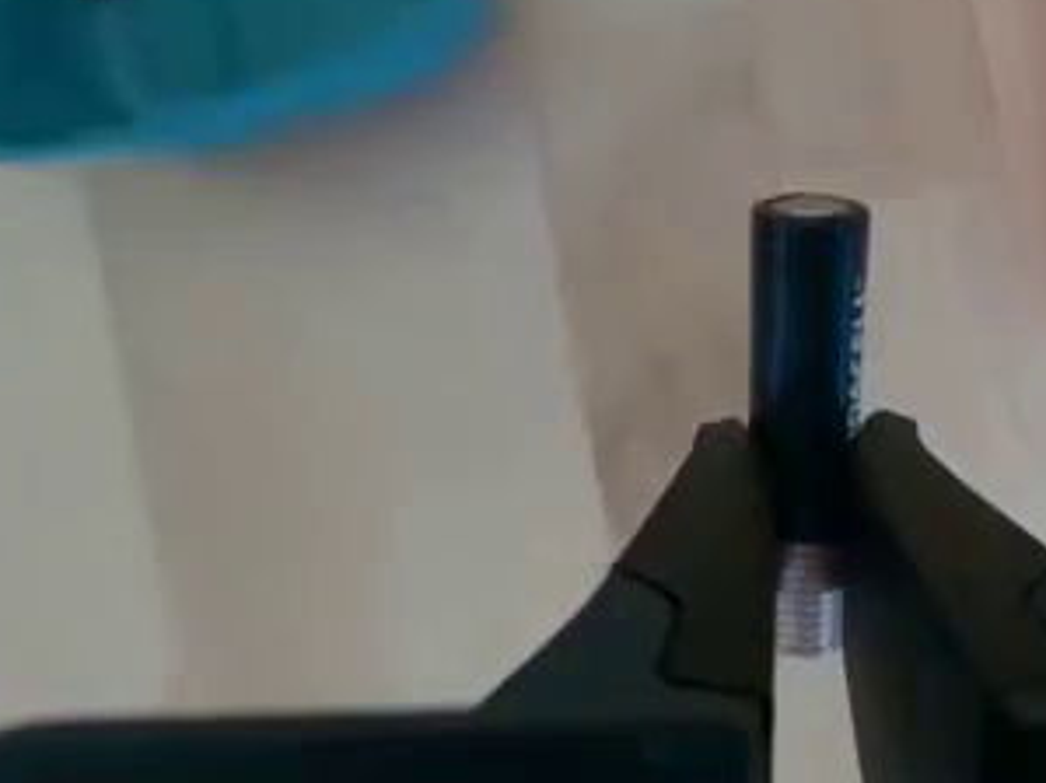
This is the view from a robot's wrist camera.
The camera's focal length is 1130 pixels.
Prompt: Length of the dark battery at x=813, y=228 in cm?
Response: 2.9 cm

